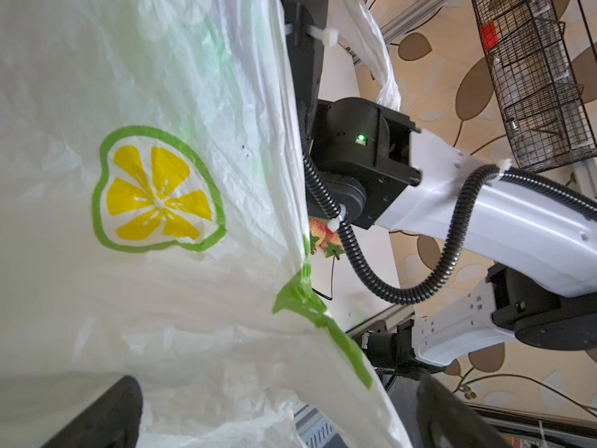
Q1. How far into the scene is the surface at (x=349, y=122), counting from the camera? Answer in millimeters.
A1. 192 mm

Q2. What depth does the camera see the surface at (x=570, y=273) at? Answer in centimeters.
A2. 21.5 cm

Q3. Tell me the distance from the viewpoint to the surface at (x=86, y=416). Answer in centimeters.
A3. 6.6 cm

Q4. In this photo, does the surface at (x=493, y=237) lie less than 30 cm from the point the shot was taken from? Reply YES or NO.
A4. YES

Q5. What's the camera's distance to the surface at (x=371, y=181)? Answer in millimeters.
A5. 182 mm

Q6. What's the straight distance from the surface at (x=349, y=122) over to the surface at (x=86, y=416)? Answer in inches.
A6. 7.4 in

